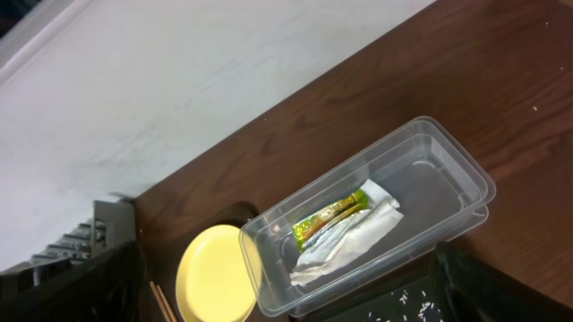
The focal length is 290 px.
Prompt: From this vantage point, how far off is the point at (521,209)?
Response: 37.2 cm.

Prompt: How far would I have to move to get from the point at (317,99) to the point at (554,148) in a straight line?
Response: 37.4 cm.

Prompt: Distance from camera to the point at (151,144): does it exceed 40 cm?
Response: Yes.

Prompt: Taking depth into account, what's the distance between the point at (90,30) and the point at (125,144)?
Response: 23.6 cm.

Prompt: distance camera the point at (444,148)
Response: 37.1 cm.

